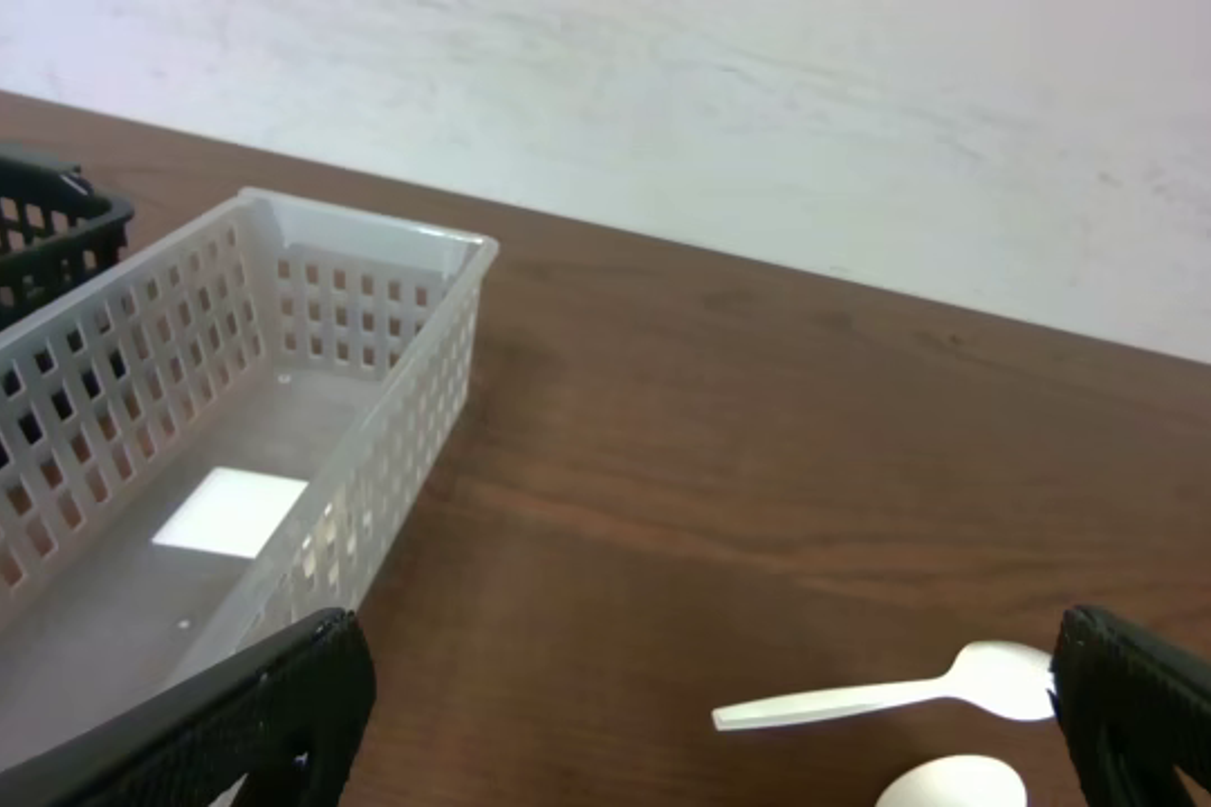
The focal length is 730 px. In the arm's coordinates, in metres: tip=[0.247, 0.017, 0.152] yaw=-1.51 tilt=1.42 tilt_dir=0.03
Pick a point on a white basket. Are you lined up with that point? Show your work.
White basket: at (326, 317)
Going straight down, the gripper lands: below the image
Gap right in the image ≈ -0.169 m
Gap up in the image ≈ 0.264 m
Image right, in the arm's axes = (cos(yaw), sin(yaw)) = (cos(-1.51), sin(-1.51)) = (0.061, -0.998)
Image up, in the arm's axes = (-sin(yaw), cos(yaw)) = (0.998, 0.061)
Move = gap right * image right + gap up * image up = -0.169 * (0.061, -0.998) + 0.264 * (0.998, 0.061) = (0.253, 0.185) m
Goal = tip + move = (0.247, 0.017) + (0.253, 0.185) = (0.500, 0.202) m
Distance to move = sqrt(0.253^2 + 0.185^2) = 0.313 m
Lined up (within 0.02 m)? 0.313 >= 0.02, so no
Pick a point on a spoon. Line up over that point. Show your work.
Spoon: at (884, 700)
Going straight down, the gripper lands: below the image
Gap right in the image ≈ 0.105 m
Gap up in the image ≈ 0.118 m
Image right, in the arm's axes = (cos(yaw), sin(yaw)) = (cos(-1.51), sin(-1.51)) = (0.061, -0.998)
Image up, in the arm's axes = (-sin(yaw), cos(yaw)) = (0.998, 0.061)
Move = gap right * image right + gap up * image up = 0.105 * (0.061, -0.998) + 0.118 * (0.998, 0.061) = (0.124, -0.098) m
Goal = tip + move = (0.247, 0.017) + (0.124, -0.098) = (0.371, -0.081) m
Distance to move = sqrt(0.124^2 + (-0.098)^2) = 0.158 m
Lined up already (within 0.02 m)? 0.158 >= 0.02, so no
